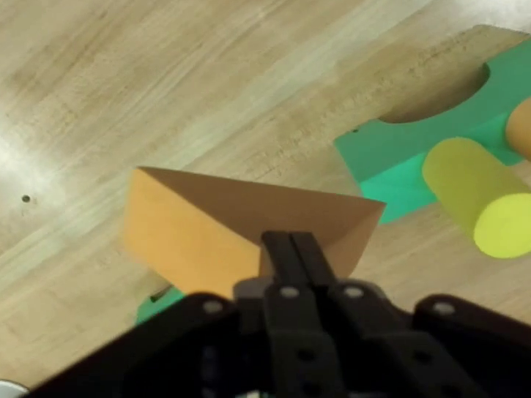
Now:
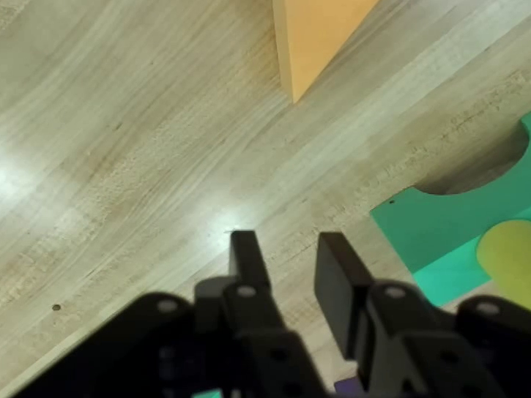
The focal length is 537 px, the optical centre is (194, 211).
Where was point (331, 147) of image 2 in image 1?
[302, 66]
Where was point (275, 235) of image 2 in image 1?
[240, 152]
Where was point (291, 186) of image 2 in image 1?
[261, 102]
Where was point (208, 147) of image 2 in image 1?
[185, 49]
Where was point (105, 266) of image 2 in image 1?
[77, 162]
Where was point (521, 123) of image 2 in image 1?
[485, 65]
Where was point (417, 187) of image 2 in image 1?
[380, 119]
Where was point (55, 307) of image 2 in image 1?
[24, 199]
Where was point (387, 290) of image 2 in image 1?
on the gripper
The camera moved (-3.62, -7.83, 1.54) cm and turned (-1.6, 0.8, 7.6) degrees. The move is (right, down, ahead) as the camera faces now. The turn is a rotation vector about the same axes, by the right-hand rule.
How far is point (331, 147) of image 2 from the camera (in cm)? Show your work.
In image 1: (302, 66)
Lens distortion: small
Corrected for the turn = (302, 66) rotated by (1.6, -0.8, -7.6) degrees = (274, 38)
Parallax in y = 38 - 147 = -109 px
Pixels from centre = 38 - 211 = -173 px
Depth = (focal length * move down - pixels from centre * move ahead) / parallax = (537 * (-7.83) - (-173) * 1.54) / (-109) = (-4204.71 - (-266.42)) / (-109) = -3938.29 / (-109) = 36.1 cm
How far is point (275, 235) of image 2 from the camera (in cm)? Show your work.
In image 1: (240, 152)
Lens distortion: small
Corrected for the turn = (240, 152) rotated by (1.6, -0.8, -7.6) degrees = (223, 132)
Parallax in y = 132 - 235 = -103 px
Pixels from centre = 132 - 211 = -79 px
Depth = (focal length * move down - pixels from centre * move ahead) / parallax = (537 * (-7.83) - (-79) * 1.54) / (-103) = (-4204.71 - (-121.66)) / (-103) = -4083.05 / (-103) = 39.6 cm
